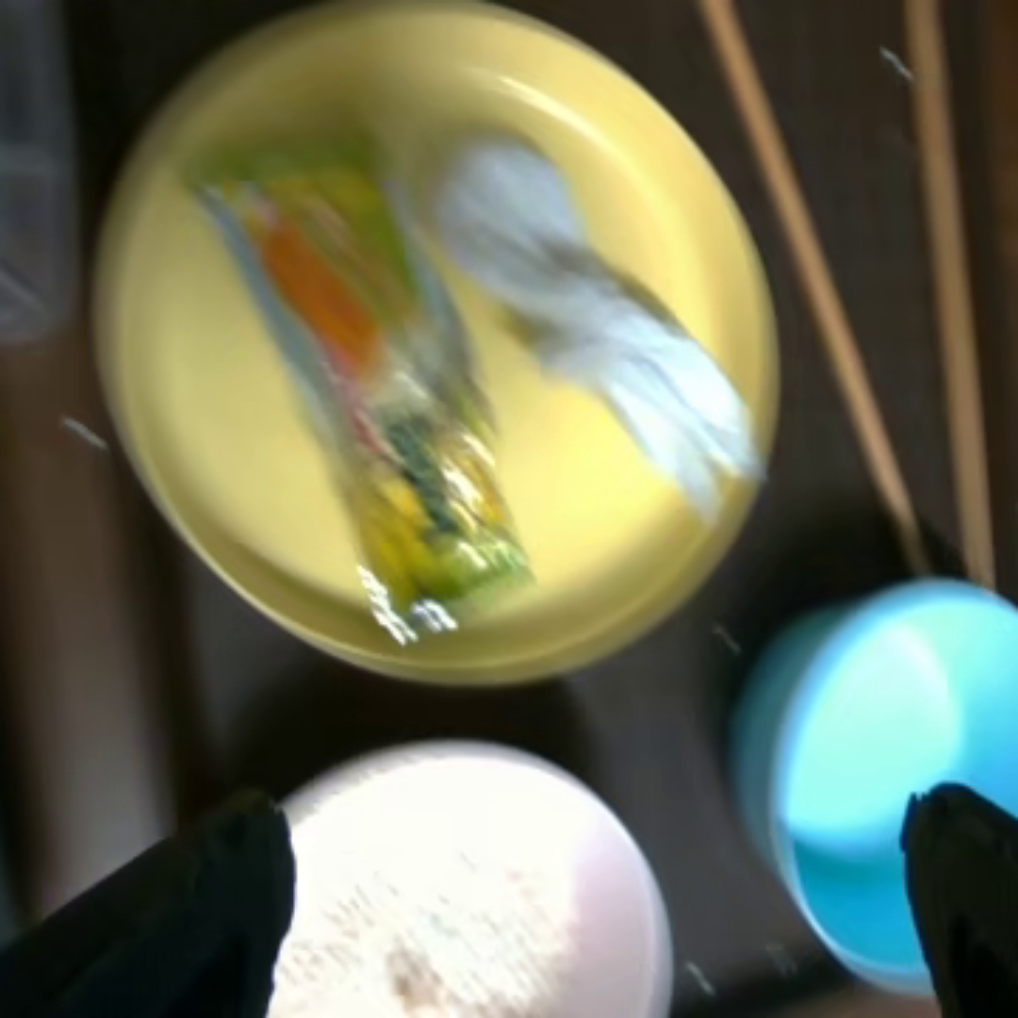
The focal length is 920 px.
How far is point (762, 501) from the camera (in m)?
0.308
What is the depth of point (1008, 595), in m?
0.350
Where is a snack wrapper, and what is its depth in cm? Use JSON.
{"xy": [306, 199], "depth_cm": 24.2}
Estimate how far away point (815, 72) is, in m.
0.318
